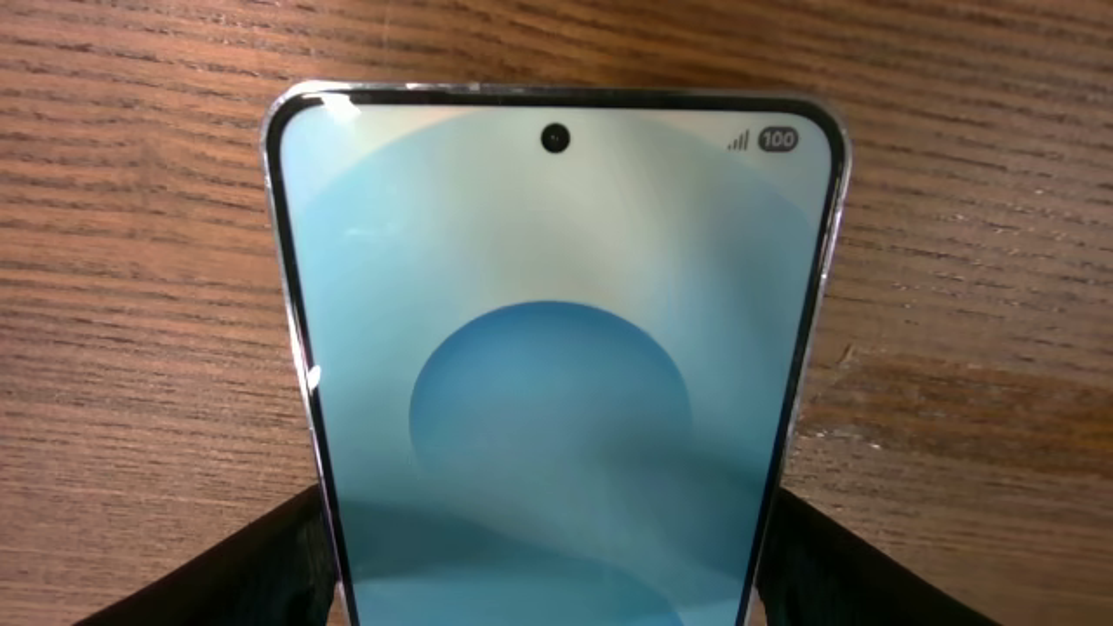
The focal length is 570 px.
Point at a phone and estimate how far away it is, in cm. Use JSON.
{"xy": [553, 244], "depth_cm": 6.9}
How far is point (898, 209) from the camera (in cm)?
8.1
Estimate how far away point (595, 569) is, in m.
0.088
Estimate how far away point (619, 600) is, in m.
0.091
